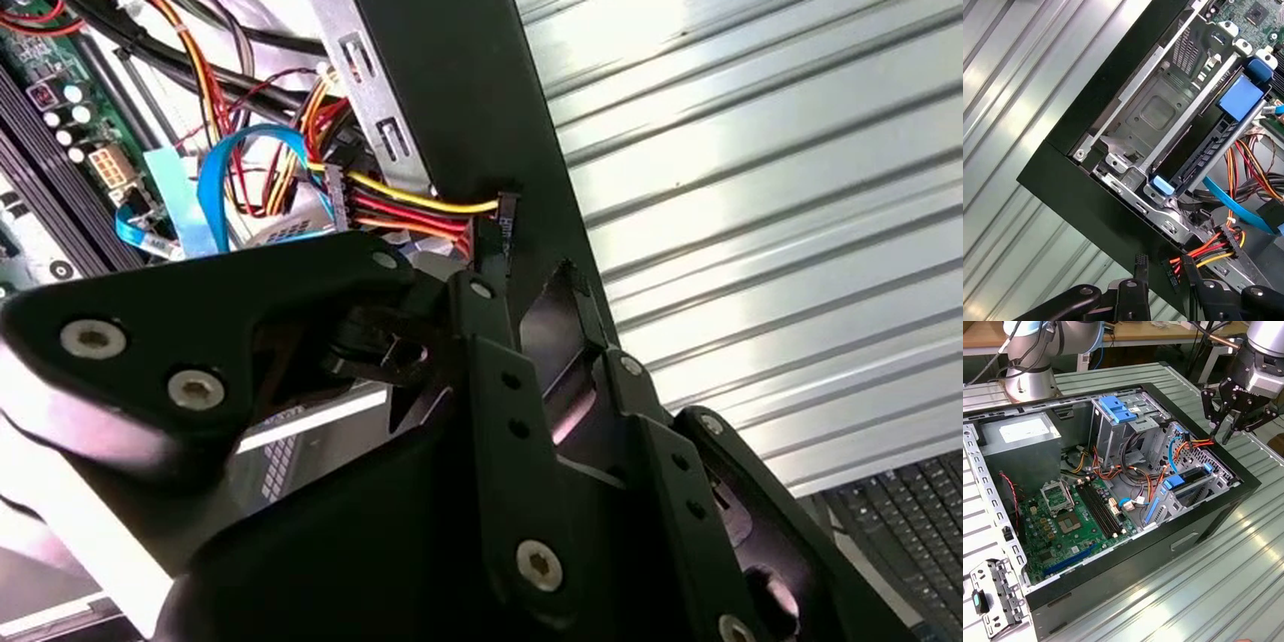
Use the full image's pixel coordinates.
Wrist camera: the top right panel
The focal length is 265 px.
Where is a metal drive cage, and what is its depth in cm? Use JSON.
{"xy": [1154, 114], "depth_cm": 34.0}
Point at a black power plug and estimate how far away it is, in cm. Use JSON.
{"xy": [1169, 273], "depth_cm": 17.0}
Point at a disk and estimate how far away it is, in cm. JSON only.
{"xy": [1215, 140], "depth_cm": 19.3}
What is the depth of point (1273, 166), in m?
0.337
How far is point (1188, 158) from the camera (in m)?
0.193
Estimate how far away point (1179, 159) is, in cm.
19.5
